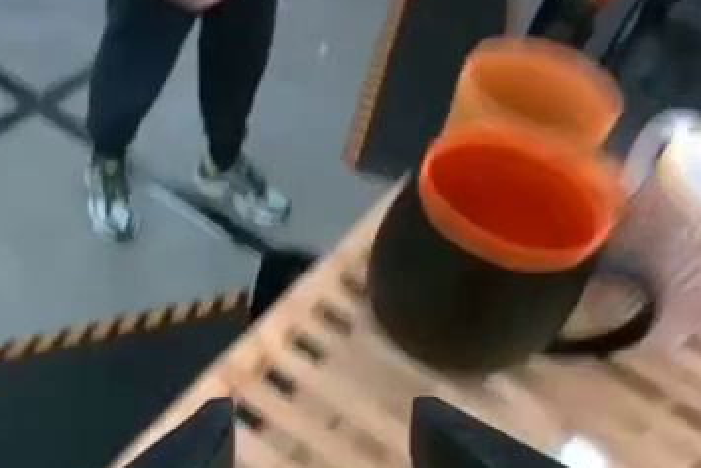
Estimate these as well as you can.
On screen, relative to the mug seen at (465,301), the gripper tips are lower.
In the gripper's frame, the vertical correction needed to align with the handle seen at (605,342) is 2.8 inches down.
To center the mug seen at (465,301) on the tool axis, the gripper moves 3.1 inches right and 1.4 inches down.
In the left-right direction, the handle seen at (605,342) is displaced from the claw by 6.6 inches right.
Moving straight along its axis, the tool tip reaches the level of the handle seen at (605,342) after 8.5 inches.
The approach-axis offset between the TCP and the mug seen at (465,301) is 7.0 inches.
